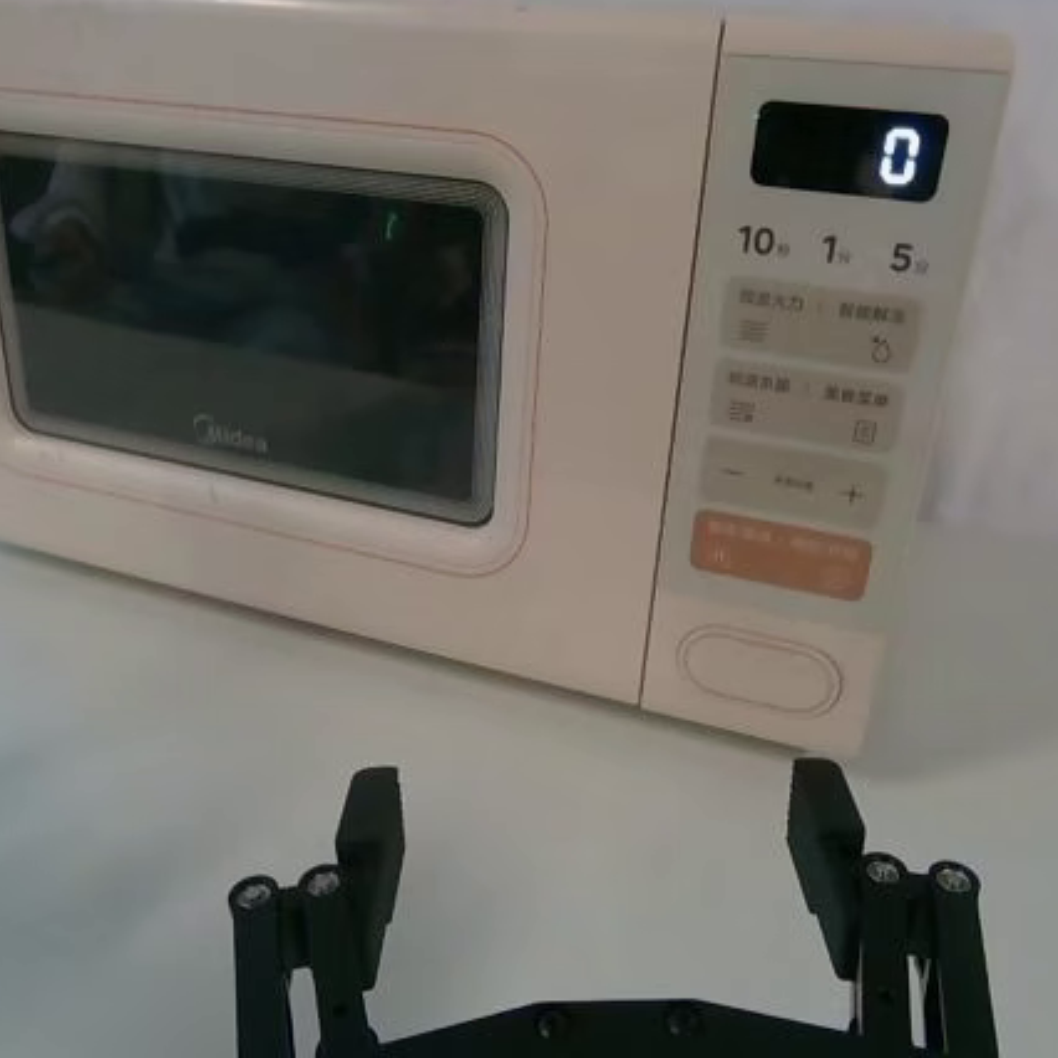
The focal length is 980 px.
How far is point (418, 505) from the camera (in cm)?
37.9
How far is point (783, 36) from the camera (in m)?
0.276
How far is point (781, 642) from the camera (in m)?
0.342
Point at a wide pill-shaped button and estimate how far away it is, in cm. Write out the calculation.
Pixel: (761, 669)
Edge pixels: (680, 650), (841, 690)
Size in the image = sqrt((841 - 680)**2 + (690 - 650)**2) = 166 px
Actual size ~ 5.8 cm
Depth = focal length * actual size / size in the image = 980 * 5.8 / 166 = 34.2 cm
